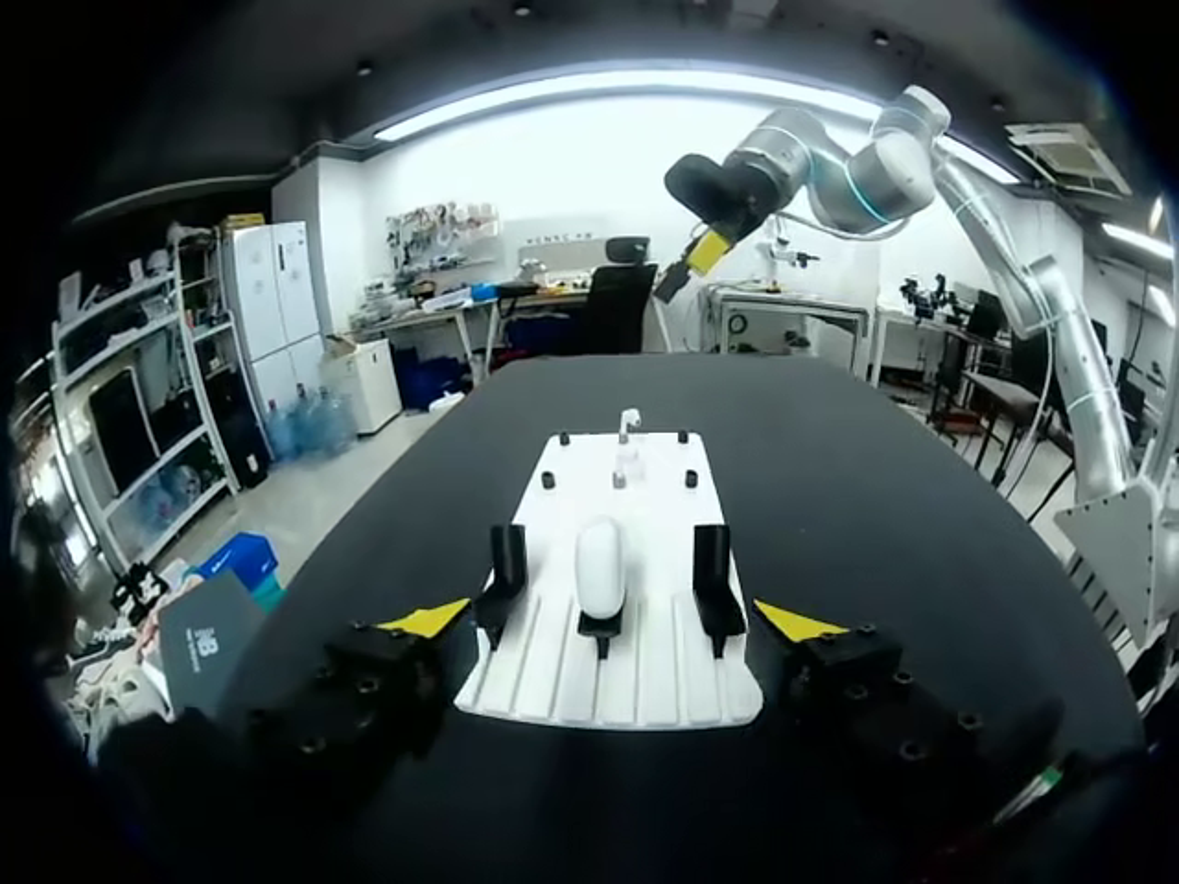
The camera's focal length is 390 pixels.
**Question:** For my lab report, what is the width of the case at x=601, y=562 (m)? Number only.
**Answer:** 0.023

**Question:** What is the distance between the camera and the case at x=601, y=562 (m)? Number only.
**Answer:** 0.181

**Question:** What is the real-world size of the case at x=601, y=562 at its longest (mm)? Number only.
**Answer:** 49

